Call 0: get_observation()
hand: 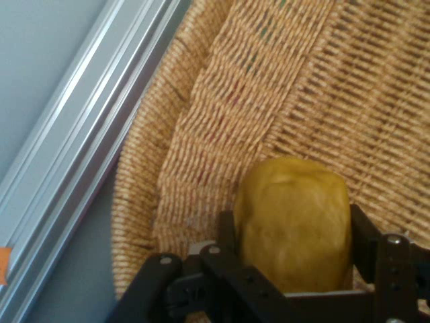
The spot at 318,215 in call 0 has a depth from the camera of 15.6cm.
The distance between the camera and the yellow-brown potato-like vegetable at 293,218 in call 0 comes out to 15.6cm.
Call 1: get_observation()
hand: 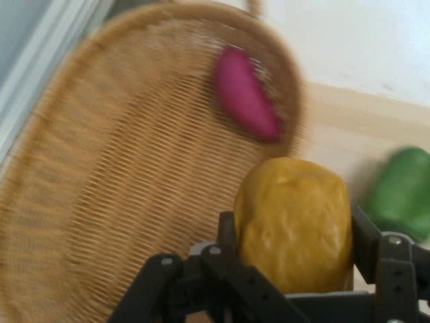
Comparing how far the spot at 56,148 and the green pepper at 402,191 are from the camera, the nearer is the green pepper at 402,191.
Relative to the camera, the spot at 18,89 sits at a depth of 48.1cm.
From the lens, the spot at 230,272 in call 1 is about 11.6cm away.
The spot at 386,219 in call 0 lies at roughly 20.9cm from the camera.
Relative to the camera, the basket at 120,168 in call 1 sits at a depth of 43.4cm.
